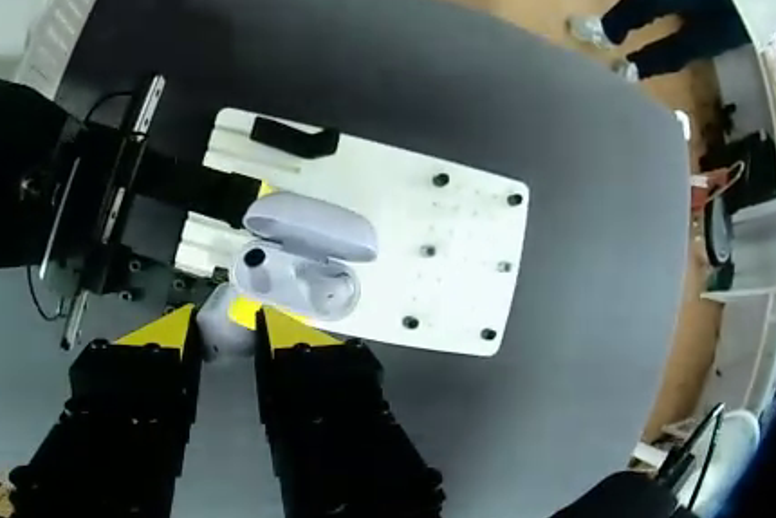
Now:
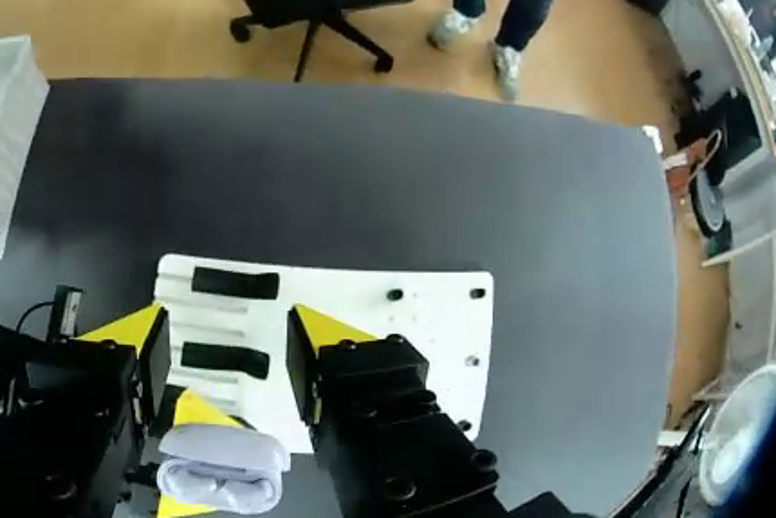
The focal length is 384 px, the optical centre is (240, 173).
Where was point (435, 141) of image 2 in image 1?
[488, 55]
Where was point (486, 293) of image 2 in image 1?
[522, 202]
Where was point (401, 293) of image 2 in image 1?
[447, 179]
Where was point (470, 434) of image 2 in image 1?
[493, 344]
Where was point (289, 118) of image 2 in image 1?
[355, 6]
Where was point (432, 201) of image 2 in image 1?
[480, 105]
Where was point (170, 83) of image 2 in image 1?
out of view
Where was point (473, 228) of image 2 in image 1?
[516, 140]
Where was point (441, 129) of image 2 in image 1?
[494, 45]
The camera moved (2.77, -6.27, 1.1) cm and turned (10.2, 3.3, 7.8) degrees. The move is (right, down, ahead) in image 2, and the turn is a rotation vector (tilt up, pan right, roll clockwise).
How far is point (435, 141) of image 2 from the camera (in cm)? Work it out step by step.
Match in image 1: (488, 55)
Lens distortion: too large to triangulate
Depth ~ 34.1 cm
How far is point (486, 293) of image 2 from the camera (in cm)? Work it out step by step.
Match in image 1: (522, 202)
Lens distortion: too large to triangulate
Depth ~ 27.6 cm
